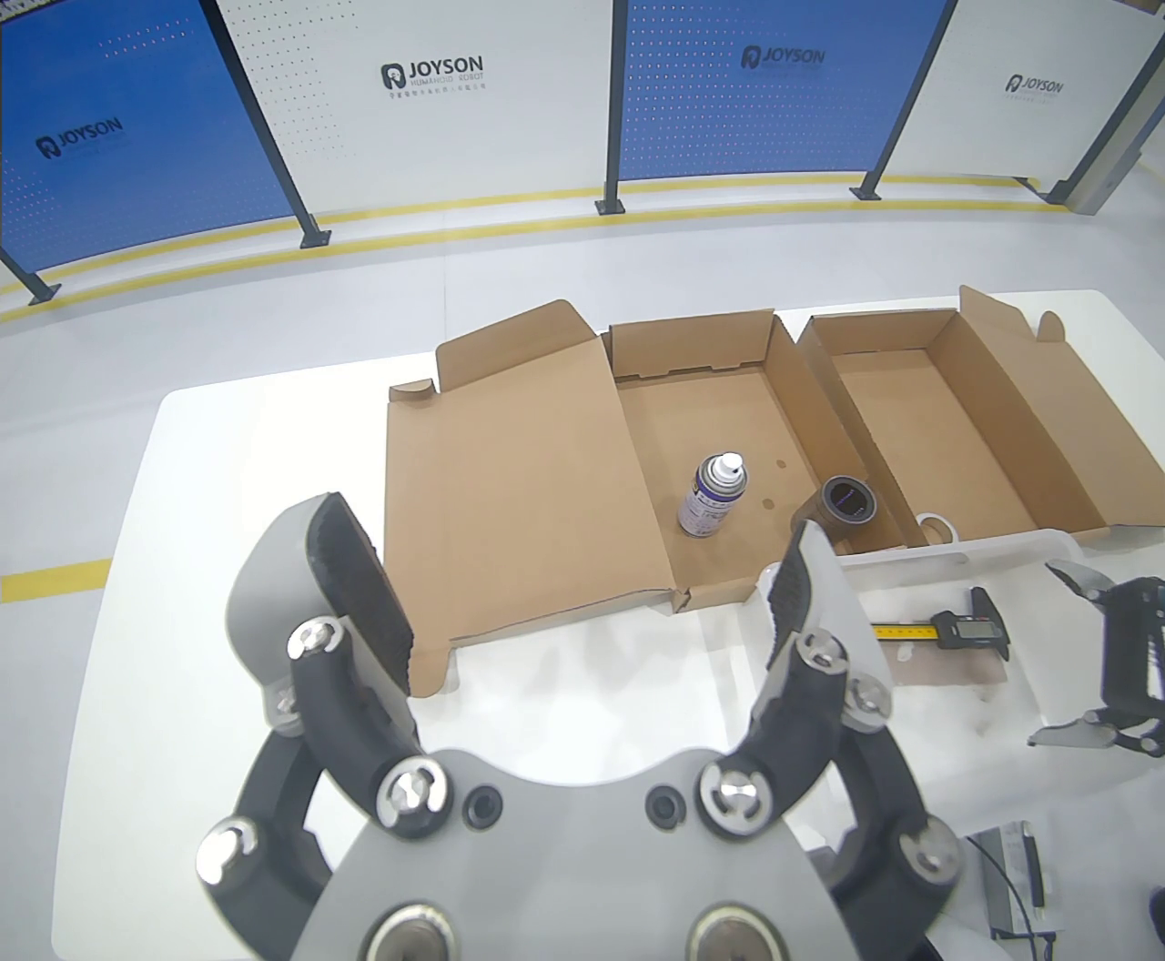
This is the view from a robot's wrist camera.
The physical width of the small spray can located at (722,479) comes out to four centimetres.
